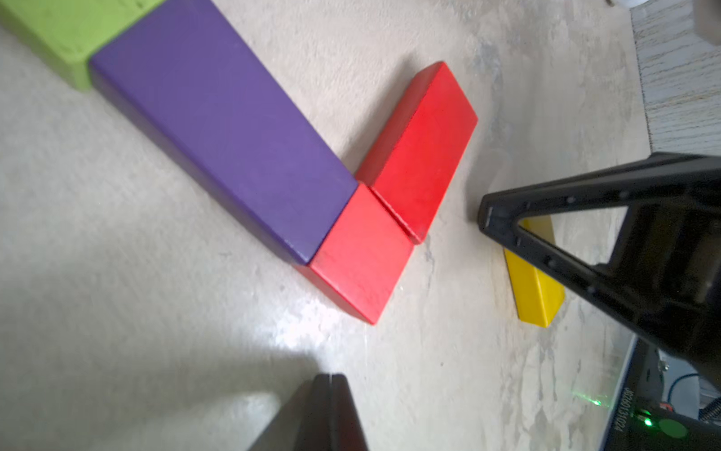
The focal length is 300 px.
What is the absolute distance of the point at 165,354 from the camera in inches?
2.73

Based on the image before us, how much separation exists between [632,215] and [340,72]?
0.433 feet

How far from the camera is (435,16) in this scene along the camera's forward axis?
139 millimetres

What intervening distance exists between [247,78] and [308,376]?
8.1 centimetres

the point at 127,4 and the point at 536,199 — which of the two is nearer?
the point at 127,4

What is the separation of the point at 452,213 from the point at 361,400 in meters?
0.083

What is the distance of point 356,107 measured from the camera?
109 millimetres

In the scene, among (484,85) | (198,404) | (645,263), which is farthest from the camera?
(484,85)

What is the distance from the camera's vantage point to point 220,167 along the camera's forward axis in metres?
0.065

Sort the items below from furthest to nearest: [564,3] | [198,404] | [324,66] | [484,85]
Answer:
[564,3], [484,85], [324,66], [198,404]

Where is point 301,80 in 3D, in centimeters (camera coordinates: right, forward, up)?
(-1.9, 9.4, 4.4)

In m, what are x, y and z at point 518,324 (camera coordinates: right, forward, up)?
(0.089, 0.181, -0.053)

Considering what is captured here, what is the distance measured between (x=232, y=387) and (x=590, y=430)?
29.0 cm

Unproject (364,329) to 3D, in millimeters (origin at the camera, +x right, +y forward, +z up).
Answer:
(1, 109, -35)

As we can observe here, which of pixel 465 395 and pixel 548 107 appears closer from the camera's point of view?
pixel 465 395

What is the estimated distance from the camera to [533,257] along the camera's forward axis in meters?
0.145

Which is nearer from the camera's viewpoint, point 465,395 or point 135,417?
point 135,417

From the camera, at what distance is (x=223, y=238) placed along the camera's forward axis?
78mm

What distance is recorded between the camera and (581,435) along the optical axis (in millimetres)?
239

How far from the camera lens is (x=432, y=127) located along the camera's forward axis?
112 mm

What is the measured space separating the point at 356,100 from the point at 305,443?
0.320 feet

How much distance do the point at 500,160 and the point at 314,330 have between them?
134mm

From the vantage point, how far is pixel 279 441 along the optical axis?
88mm
